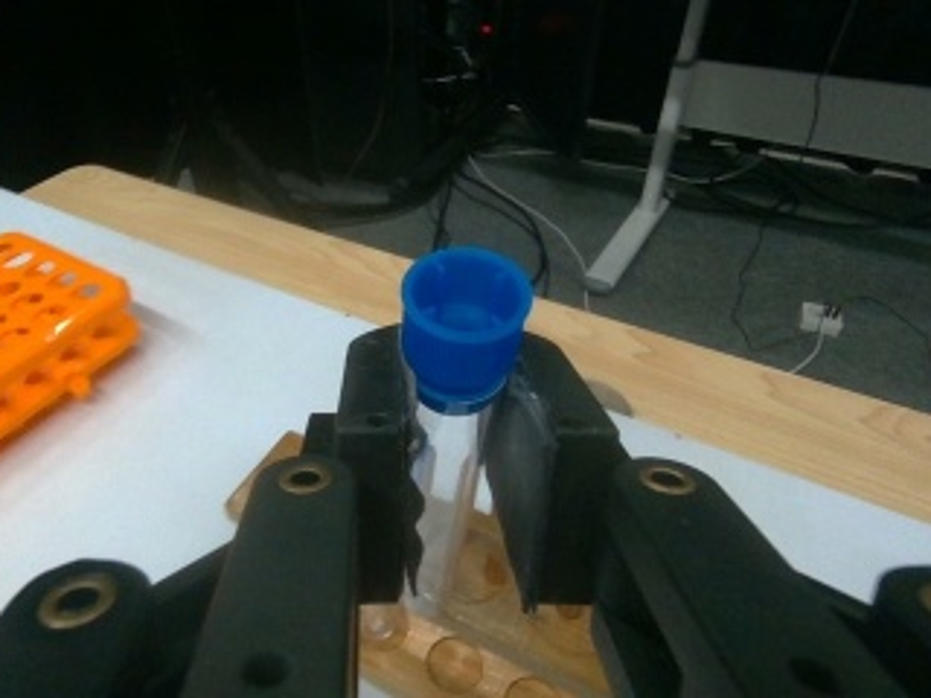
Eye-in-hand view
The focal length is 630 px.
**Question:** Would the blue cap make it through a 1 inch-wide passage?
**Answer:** Yes.

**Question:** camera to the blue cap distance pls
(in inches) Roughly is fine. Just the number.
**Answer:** 3

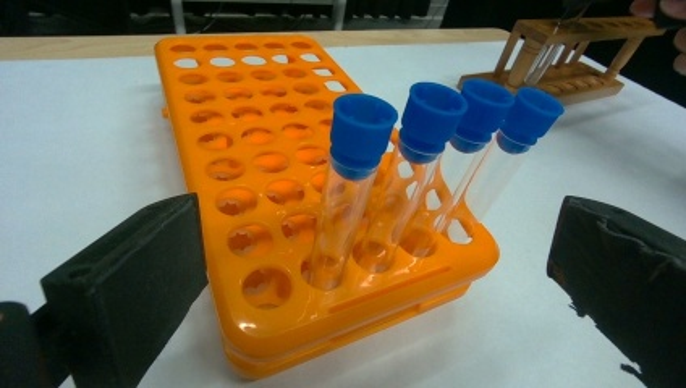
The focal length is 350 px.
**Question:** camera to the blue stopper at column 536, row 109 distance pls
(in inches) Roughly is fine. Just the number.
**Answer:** 5

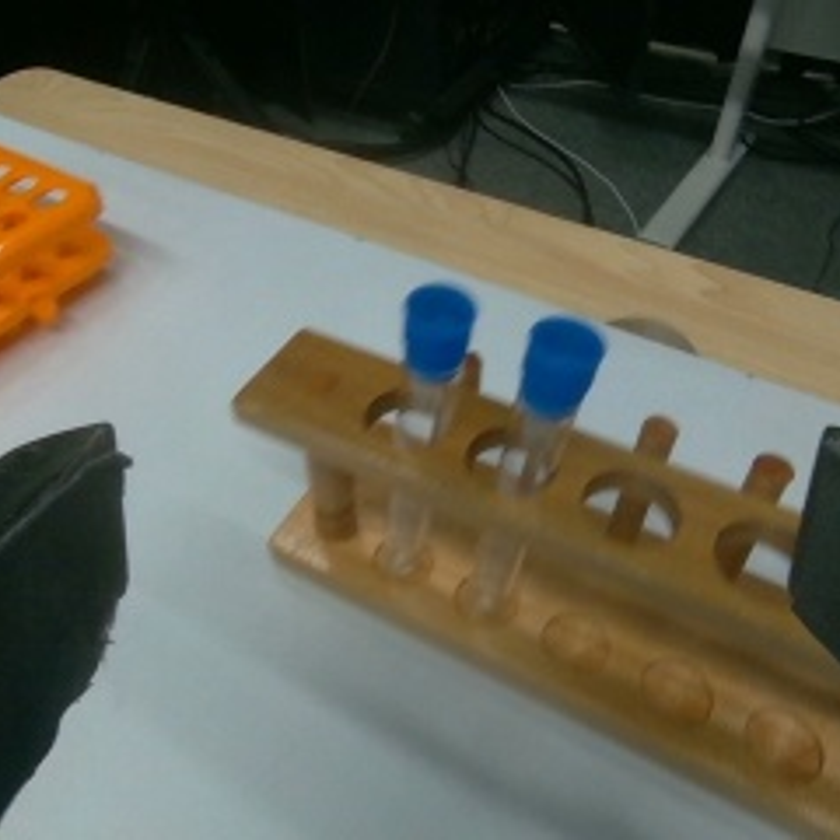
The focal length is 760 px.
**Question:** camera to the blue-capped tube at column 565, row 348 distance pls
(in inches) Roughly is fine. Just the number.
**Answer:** 6

